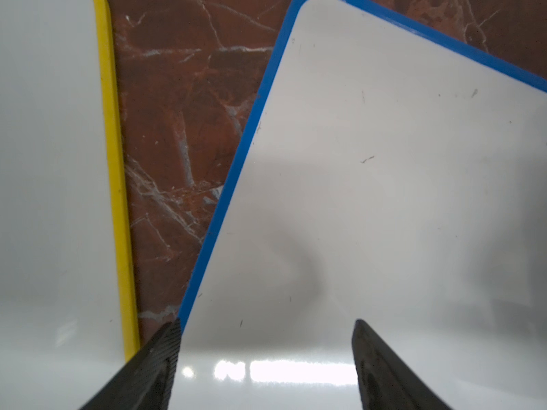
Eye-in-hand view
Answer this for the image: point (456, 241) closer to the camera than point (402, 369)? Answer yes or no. no
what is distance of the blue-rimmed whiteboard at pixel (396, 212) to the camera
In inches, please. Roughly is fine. The camera sees the blue-rimmed whiteboard at pixel (396, 212) at a depth of 5 inches.
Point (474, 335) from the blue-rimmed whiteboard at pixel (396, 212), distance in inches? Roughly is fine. Between point (474, 335) and the blue-rimmed whiteboard at pixel (396, 212), the distance is 3 inches.
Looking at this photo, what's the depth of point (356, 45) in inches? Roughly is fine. Point (356, 45) lies at roughly 5 inches from the camera.
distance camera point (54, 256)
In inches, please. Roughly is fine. The depth at point (54, 256) is 4 inches.
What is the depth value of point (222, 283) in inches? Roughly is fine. Relative to the camera, point (222, 283) sits at a depth of 5 inches.
